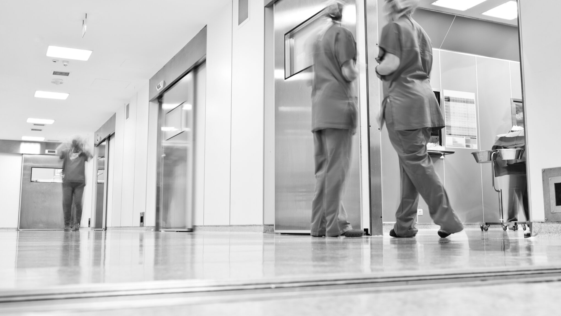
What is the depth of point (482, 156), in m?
5.824
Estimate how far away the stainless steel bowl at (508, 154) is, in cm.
538.7
